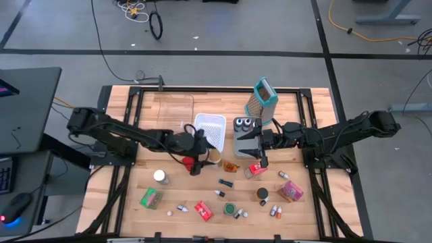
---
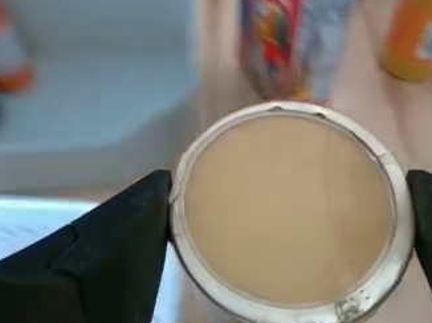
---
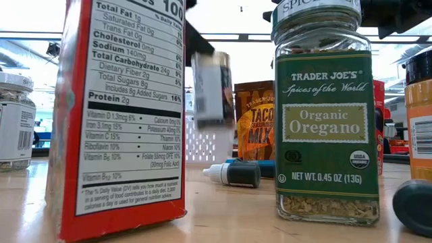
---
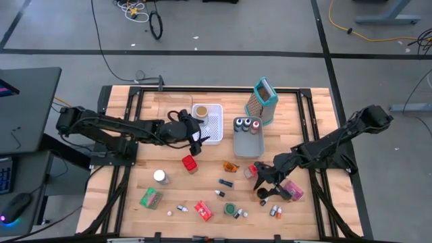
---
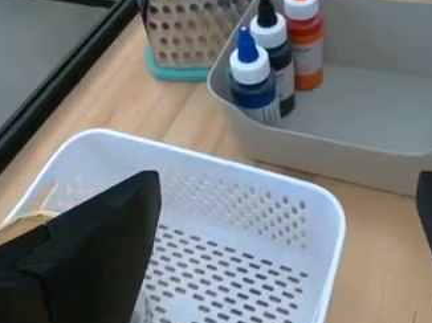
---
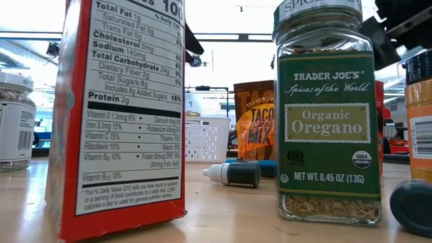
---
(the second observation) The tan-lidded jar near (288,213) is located one centimetre from the end effector's fingertips.
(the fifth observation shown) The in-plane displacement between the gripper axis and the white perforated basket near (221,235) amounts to three centimetres left and fourteen centimetres down.
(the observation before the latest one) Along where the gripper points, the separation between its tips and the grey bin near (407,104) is twenty-seven centimetres.
